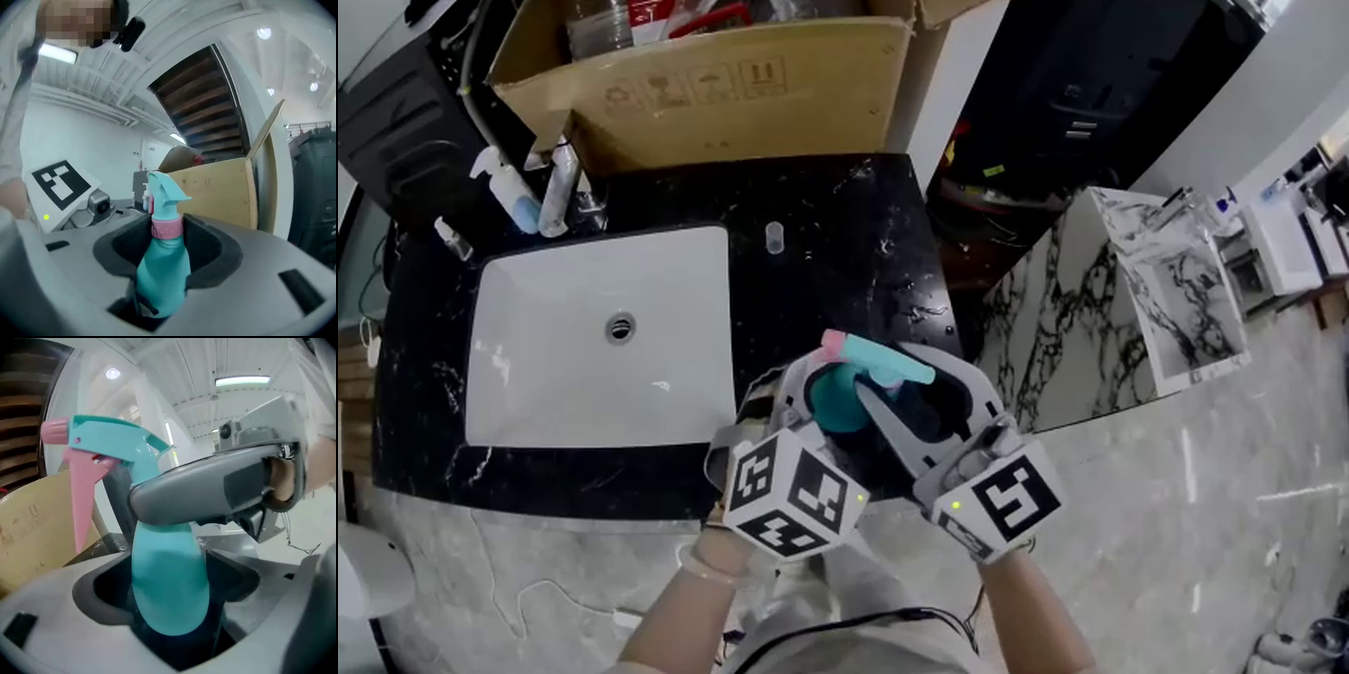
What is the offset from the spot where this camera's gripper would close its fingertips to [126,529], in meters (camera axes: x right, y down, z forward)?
(-0.394, 0.166, 0.758)

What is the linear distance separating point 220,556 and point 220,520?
82 millimetres

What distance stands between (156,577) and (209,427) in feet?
16.63

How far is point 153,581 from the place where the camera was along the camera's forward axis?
6.7 centimetres

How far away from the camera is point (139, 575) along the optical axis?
0.07 metres

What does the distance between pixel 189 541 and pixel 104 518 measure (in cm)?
66.3

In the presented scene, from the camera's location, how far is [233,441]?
4.01 inches

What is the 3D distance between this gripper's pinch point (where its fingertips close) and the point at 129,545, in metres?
0.22

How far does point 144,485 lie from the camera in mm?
58

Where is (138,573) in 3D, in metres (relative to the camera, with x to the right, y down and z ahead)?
(-0.024, 0.056, 0.071)

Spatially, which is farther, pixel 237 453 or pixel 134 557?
pixel 134 557

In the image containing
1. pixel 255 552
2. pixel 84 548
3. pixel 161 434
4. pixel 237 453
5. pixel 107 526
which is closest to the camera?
pixel 237 453

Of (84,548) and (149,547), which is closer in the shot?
(149,547)

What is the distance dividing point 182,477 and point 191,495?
11 mm

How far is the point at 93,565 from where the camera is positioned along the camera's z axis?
0.05 metres

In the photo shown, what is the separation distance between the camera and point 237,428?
9.6 centimetres

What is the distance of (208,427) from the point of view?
3.37 m

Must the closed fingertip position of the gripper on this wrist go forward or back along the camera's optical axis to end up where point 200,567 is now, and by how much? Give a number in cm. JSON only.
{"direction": "back", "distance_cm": 4.1}

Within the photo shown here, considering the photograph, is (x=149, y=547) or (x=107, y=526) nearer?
(x=149, y=547)

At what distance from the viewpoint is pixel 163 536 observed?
7.1 cm

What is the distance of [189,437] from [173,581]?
17.898 feet

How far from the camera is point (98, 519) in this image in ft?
1.93

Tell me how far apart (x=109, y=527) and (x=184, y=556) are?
2.225ft

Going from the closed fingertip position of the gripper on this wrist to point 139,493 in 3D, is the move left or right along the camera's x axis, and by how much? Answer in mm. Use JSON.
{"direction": "left", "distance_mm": 25}

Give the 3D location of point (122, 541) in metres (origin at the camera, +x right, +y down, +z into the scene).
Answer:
(-0.155, 0.120, 0.310)

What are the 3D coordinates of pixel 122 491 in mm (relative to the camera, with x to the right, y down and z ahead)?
(-405, -125, 828)

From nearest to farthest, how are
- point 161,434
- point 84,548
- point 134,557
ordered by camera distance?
point 134,557 < point 84,548 < point 161,434
